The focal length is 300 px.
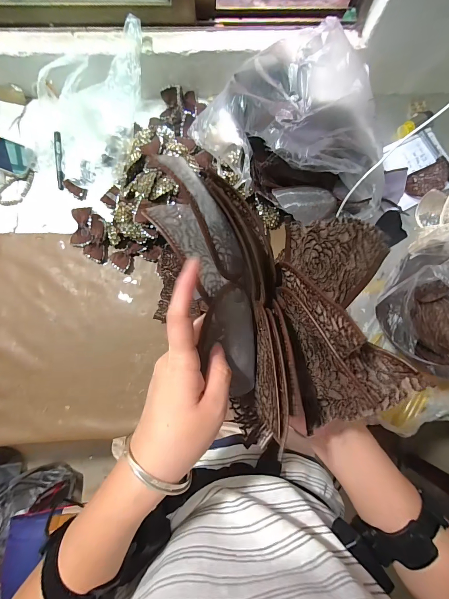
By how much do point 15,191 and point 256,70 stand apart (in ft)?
1.910

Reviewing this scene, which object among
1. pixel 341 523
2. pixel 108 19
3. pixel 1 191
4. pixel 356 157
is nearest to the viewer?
pixel 341 523

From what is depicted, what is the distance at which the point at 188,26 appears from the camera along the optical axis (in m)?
0.619

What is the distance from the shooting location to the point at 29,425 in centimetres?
61.1

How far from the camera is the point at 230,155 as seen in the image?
0.639m

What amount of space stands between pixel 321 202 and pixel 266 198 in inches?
4.41

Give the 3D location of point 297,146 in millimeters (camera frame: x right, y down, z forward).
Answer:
(117, -245, 474)

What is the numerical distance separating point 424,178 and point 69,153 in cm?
84.9

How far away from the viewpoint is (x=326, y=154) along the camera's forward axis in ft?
1.675

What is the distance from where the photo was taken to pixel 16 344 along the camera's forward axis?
0.643 m

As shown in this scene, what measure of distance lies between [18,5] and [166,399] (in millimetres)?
804

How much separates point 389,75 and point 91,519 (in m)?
0.966

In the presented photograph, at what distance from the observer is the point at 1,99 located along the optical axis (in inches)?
27.67

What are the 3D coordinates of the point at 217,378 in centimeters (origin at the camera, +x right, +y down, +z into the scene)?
(-0.5, 6.2, 23.2)

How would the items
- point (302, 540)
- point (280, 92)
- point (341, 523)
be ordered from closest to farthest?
point (302, 540), point (341, 523), point (280, 92)

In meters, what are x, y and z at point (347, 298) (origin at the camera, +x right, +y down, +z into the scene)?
(0.099, -0.001, 0.238)

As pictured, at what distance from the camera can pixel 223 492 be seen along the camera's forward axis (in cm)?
30.0

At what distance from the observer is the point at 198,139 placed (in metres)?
0.570

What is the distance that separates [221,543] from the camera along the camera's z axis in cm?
27.0

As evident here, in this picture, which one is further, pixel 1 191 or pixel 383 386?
pixel 1 191

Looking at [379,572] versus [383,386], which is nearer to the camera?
[383,386]

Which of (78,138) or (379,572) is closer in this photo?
(379,572)

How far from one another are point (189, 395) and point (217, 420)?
2.9 centimetres
